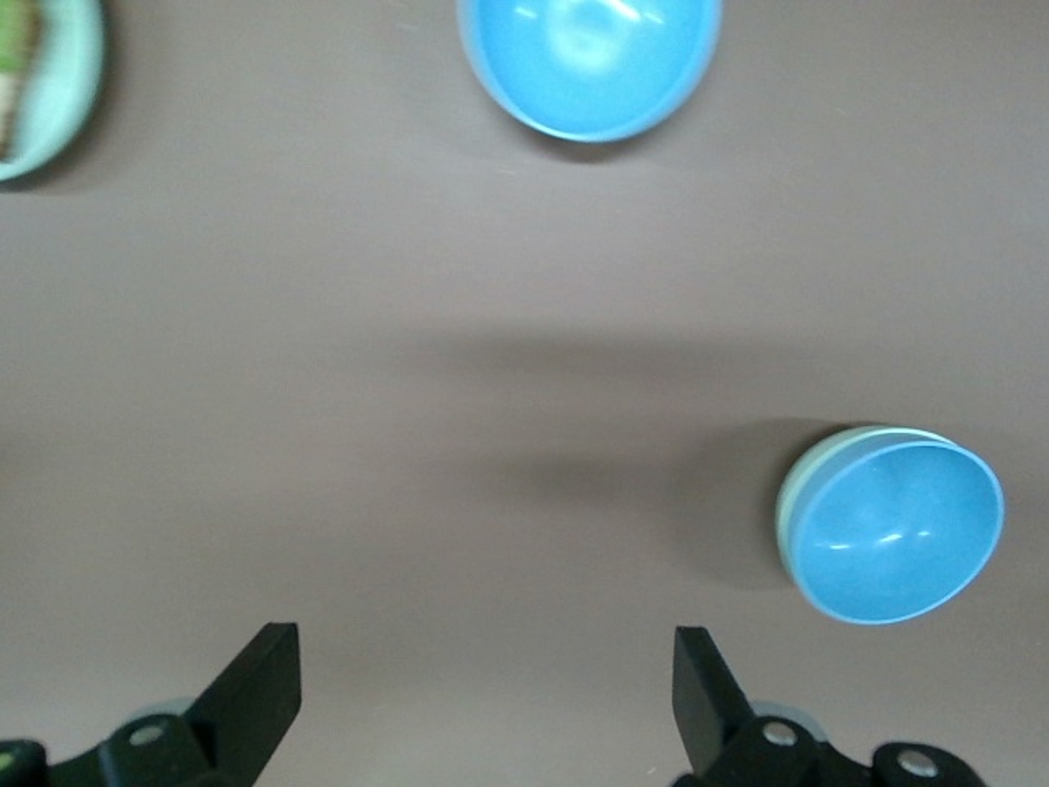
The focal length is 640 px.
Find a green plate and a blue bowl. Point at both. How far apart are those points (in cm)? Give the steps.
Green plate: at (63, 86), depth ≈ 39.5 cm
Blue bowl: at (584, 69), depth ≈ 38.7 cm
Difference across the image ≈ 32.6 cm
Depth difference = 39.5 - 38.7 = 0.8 cm
Straight-line distance = √(difference across the image² + depth difference²) = √(32.6² + 0.8²) = 32.6 cm
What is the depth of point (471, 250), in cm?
42.6
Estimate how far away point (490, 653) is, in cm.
50.8
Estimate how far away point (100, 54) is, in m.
0.398
